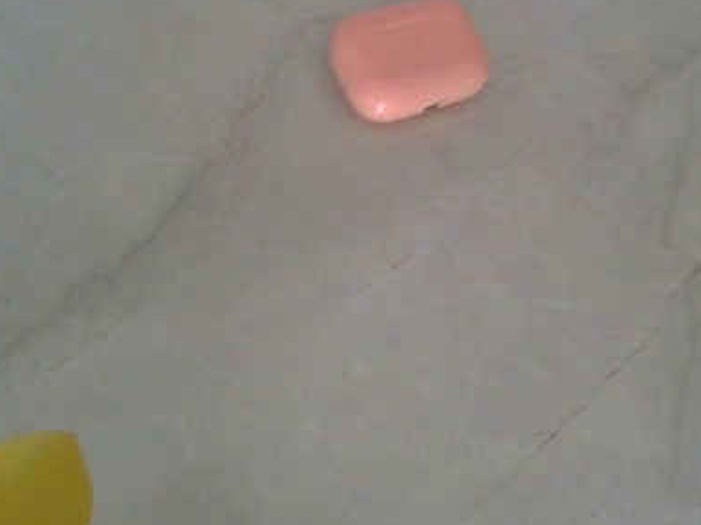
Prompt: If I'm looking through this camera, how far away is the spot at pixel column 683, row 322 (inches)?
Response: 10.7 inches

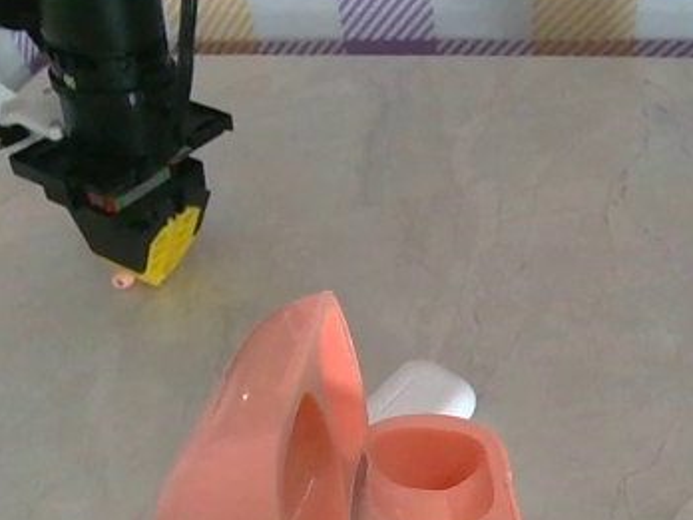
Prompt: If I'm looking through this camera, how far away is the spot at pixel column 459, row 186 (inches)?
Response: 20.5 inches

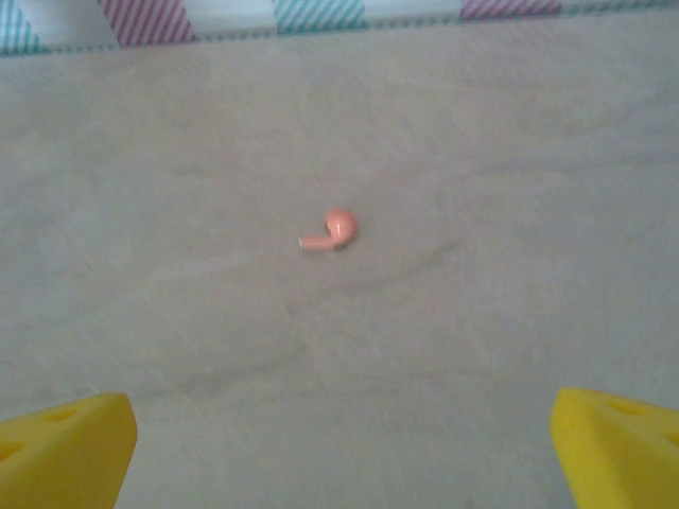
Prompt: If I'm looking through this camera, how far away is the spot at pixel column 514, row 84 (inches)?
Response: 11.6 inches

